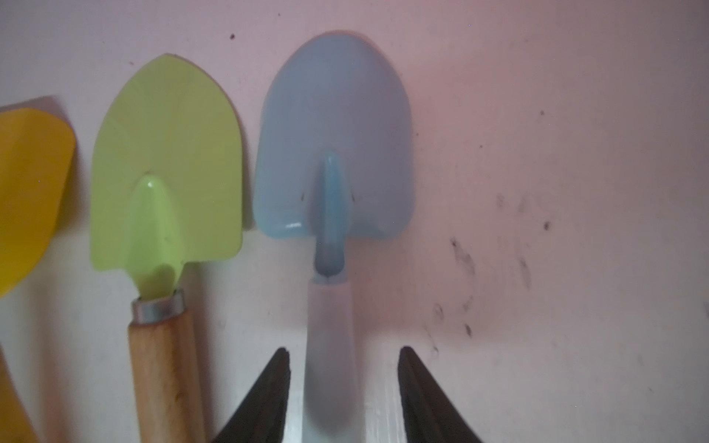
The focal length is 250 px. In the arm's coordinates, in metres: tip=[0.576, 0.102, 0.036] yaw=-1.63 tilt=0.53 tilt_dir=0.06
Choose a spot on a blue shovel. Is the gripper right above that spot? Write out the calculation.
Blue shovel: pixel (333, 126)
Spot straight below the gripper: (343, 362)
Gap right in the picture ~ -0.004 m
Gap up in the picture ~ 0.084 m
Picture right, in the arm's axes = (cos(yaw), sin(yaw)) = (cos(-1.63), sin(-1.63)) = (-0.059, -0.998)
Picture up, in the arm's axes = (-sin(yaw), cos(yaw)) = (0.998, -0.059)
Move = gap right * picture right + gap up * picture up = -0.004 * (-0.059, -0.998) + 0.084 * (0.998, -0.059) = (0.084, -0.001) m
Goal = tip + move = (0.576, 0.102) + (0.084, -0.001) = (0.660, 0.101) m
Distance to move = sqrt(0.084**2 + (-0.001)**2) = 0.084 m
Lined up (within 0.02 m)? 0.084 >= 0.02, so no
